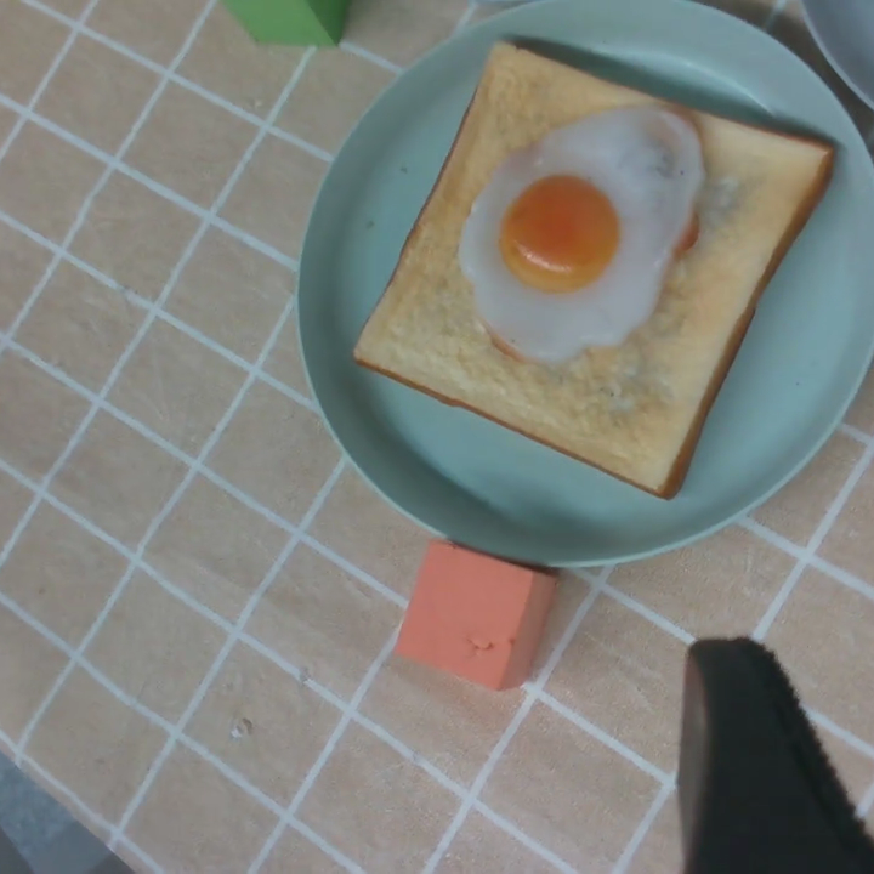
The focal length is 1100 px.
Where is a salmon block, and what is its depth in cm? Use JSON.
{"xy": [481, 602], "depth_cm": 32.2}
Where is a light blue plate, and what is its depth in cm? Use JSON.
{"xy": [492, 489], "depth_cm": 36.1}
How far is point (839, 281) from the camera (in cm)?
33.8
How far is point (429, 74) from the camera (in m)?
0.376
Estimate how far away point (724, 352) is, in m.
0.330
